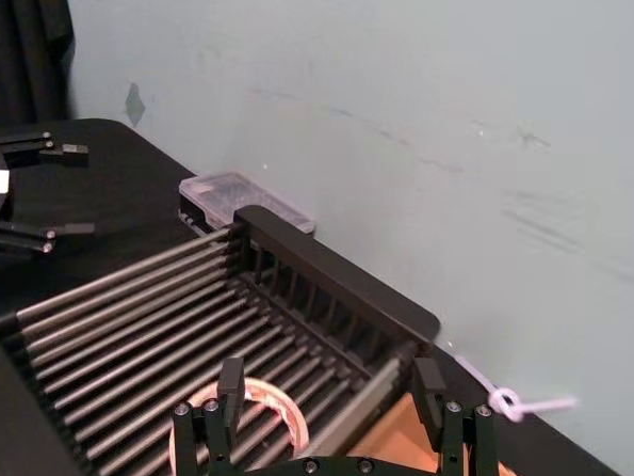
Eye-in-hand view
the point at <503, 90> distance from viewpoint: 12.4 in
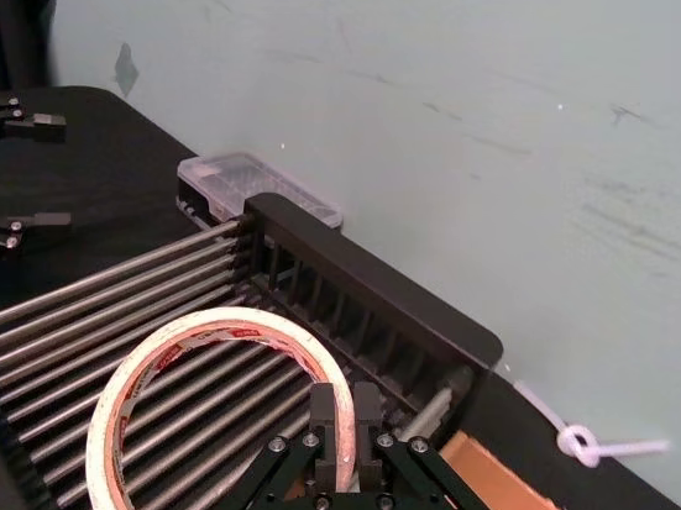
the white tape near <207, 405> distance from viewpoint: 12.2 in
